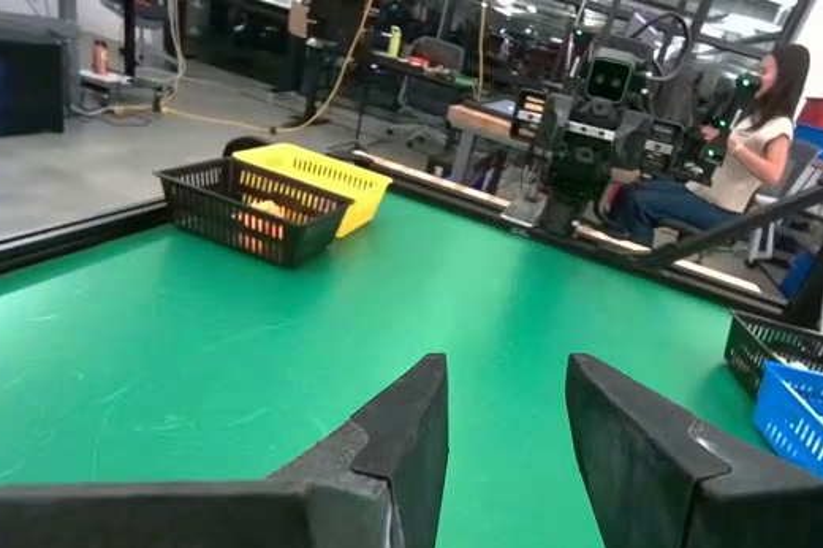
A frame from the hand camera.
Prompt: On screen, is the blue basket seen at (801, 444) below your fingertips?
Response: Yes.

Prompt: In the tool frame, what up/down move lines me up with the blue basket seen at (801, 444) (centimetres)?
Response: Down by 19.8 centimetres.

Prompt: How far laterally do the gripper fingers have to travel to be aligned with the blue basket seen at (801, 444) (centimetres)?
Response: Right by 26.0 centimetres.

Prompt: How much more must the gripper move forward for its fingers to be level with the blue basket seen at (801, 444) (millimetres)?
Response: 242 millimetres.

